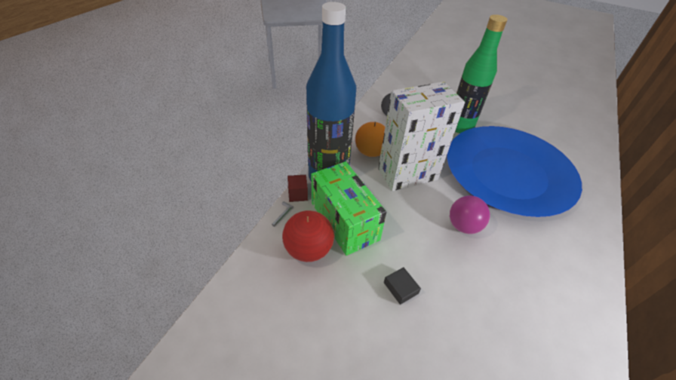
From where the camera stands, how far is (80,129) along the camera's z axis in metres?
2.19

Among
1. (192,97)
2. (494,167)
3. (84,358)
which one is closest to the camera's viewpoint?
(494,167)

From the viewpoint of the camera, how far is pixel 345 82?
52.6 cm

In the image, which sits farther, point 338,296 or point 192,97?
point 192,97

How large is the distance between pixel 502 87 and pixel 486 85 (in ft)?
0.85

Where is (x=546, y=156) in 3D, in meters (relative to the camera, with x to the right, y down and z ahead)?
(0.415, -0.067, 0.735)

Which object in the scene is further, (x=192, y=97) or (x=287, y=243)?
(x=192, y=97)

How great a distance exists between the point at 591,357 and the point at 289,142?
1.88 metres

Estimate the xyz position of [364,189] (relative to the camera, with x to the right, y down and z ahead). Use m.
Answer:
(0.041, -0.001, 0.567)

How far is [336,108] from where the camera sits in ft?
1.77

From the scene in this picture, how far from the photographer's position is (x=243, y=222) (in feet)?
5.83

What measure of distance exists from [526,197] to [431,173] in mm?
175

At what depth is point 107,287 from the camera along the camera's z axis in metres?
1.52

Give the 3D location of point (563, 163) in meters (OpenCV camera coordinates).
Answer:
(0.438, -0.052, 0.717)

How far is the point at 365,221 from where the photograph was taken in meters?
0.53

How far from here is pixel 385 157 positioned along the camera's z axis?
65.9 centimetres

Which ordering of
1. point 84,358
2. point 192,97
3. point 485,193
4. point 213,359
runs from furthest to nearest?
1. point 192,97
2. point 84,358
3. point 485,193
4. point 213,359

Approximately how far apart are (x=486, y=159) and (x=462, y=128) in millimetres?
91

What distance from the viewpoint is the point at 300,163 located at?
6.796 ft

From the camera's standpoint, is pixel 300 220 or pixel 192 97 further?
pixel 192 97

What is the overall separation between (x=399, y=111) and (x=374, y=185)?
0.519ft

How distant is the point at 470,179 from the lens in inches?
26.83

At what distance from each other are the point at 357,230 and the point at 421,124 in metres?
0.19
